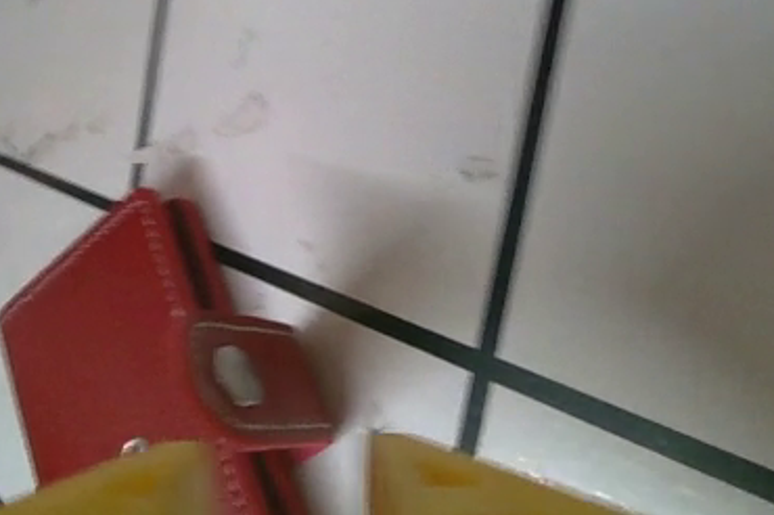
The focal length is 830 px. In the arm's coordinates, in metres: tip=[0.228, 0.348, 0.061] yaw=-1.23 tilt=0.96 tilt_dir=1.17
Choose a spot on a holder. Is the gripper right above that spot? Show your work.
Holder: at (109, 346)
Where the gripper would land: (517, 422)
Error right in the picture: about -0.085 m
Error up in the picture: about 0.009 m
Picture right, in the arm's axes = (cos(yaw), sin(yaw)) = (cos(-1.23), sin(-1.23)) = (0.334, -0.942)
Picture up, in the arm's axes = (-sin(yaw), cos(yaw)) = (0.942, 0.334)
Move = error right * picture right + error up * picture up = -0.085 * (0.334, -0.942) + 0.009 * (0.942, 0.334) = (-0.020, 0.083) m
Goal = tip + move = (0.228, 0.348) + (-0.020, 0.083) = (0.208, 0.431) m
Length of the move = sqrt((-0.020)^2 + 0.083^2) = 0.085 m
Lined up (within 0.02 m)? 0.085 >= 0.02, so no
